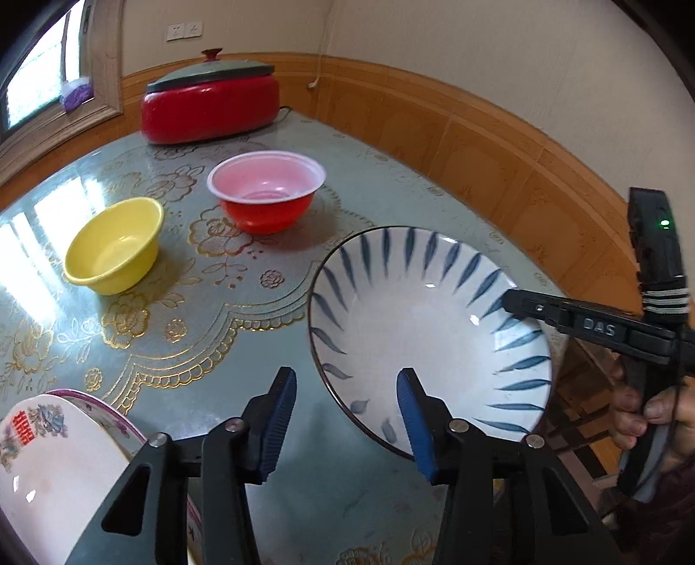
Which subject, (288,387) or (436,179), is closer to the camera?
(288,387)

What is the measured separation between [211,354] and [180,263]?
104 millimetres

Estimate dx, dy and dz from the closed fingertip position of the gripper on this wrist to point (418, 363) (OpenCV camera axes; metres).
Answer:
(0.055, 0.010, 0.062)

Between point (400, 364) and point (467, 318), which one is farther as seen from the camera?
point (467, 318)

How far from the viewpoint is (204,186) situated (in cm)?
29.8

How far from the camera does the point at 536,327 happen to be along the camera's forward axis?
0.572 feet

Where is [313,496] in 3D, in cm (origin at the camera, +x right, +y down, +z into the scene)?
(-2.0, 11.8, 13.2)

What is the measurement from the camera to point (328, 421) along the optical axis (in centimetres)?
16.3

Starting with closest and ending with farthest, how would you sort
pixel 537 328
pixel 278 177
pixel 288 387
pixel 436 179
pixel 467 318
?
pixel 288 387 < pixel 537 328 < pixel 467 318 < pixel 278 177 < pixel 436 179

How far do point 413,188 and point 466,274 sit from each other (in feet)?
0.748

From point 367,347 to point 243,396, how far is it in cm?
9.4

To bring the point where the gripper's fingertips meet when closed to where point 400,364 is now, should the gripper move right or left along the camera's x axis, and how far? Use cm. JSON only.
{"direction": "right", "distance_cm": 3.9}

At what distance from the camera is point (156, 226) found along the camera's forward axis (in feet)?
0.579

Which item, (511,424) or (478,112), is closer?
(511,424)

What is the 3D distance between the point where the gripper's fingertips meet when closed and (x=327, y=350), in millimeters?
21

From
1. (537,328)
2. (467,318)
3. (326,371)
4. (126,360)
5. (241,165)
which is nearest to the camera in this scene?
(326,371)

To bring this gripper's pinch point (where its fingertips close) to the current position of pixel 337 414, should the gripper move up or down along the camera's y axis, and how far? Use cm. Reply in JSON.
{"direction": "down", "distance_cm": 3.9}

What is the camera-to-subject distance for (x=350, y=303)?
0.628 feet

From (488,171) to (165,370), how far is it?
114.1 centimetres

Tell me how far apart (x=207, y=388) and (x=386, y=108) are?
53.60 inches

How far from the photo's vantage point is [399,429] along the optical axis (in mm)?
143

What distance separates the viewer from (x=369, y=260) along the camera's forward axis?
0.200 meters

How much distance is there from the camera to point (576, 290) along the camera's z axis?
2.509 feet

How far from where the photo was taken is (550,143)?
60.4cm

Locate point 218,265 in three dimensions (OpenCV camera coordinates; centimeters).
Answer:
(-11.7, -3.5, 22.3)

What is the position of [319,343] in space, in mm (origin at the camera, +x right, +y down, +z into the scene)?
(-14, 20, 136)

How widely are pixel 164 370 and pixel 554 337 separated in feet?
1.306
